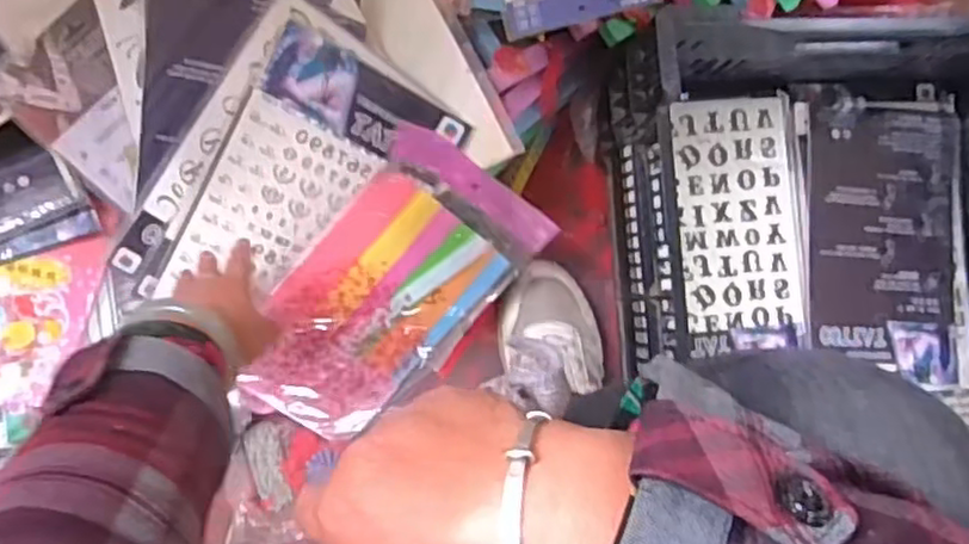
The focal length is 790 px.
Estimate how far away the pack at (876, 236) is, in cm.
79.0
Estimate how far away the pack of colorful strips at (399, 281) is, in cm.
68.1
